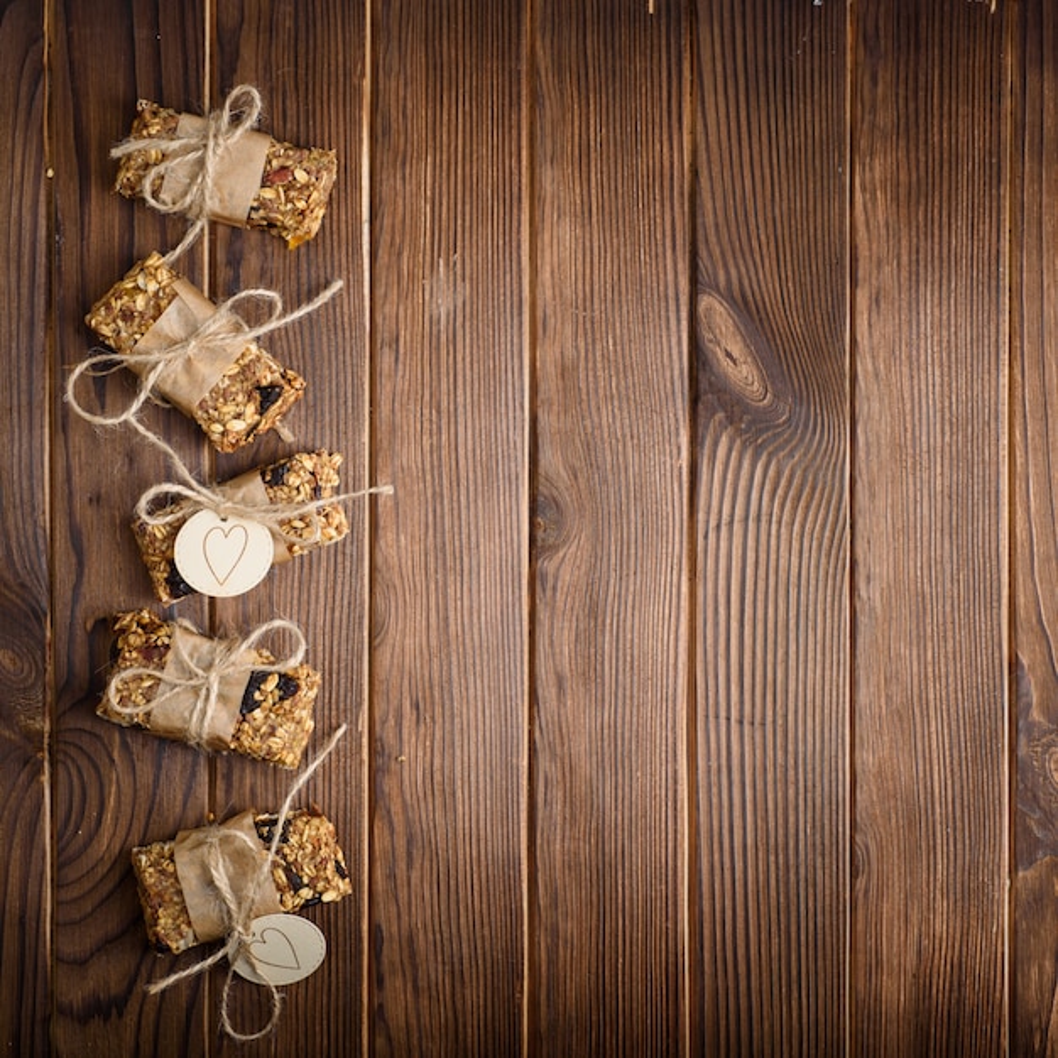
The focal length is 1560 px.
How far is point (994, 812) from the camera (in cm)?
71.0
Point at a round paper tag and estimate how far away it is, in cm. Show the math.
Location: (223, 553)
Edges: (174, 550), (271, 558)
Size in pixels = √((271 - 174)² + (558 - 550)²) = 97 px
Physical size ≈ 4.1 cm
Distance = focal length · physical size / size in pixels = 1560 · 4.1 / 97 = 65.9 cm
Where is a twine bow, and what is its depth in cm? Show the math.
Location: (242, 906)
Edges: (225, 1031), (343, 724)
Size in pixels = √((343 - 225)² + (1031 - 724)²) = 329 px
Physical size ≈ 14.0 cm
Distance = focal length · physical size / size in pixels = 1560 · 14.0 / 329 = 66.4 cm
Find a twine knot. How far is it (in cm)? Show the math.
Location: (188, 350)
Edges: (70, 404), (340, 279)
Size in pixels = √((340 - 70)² + (404 - 279)²) = 298 px
Physical size ≈ 12.6 cm
Distance = focal length · physical size / size in pixels = 1560 · 12.6 / 298 = 66.0 cm
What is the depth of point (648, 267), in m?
0.703
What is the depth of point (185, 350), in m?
0.653
